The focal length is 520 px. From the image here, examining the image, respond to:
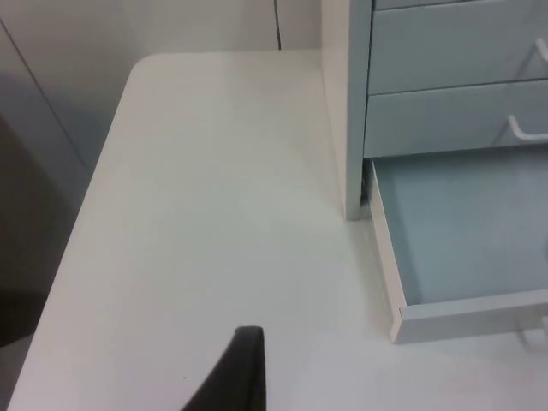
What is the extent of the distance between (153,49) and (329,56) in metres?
0.292

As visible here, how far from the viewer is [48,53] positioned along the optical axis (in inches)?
29.60

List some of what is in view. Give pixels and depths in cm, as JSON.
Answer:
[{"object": "open drawer", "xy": [462, 312], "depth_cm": 42.3}]

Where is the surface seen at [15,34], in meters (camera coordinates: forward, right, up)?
(0.728, -0.360, 0.248)

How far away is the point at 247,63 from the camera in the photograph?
741mm

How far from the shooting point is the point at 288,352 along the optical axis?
482mm

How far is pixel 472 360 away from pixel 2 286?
3.791ft

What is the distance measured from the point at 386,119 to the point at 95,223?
343 mm

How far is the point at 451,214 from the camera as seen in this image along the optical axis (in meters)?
0.547

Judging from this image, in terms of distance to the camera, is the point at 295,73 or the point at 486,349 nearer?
the point at 486,349

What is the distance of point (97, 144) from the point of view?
0.896m

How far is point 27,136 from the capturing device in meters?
0.881

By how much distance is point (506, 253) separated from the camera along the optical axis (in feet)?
1.716

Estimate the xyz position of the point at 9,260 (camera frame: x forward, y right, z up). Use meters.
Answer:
(1.189, -0.600, -0.103)

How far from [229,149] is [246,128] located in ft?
0.130

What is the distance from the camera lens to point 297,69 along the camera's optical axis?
724 millimetres

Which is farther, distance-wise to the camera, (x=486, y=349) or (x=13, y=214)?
(x=13, y=214)

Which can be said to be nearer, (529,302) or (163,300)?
(529,302)
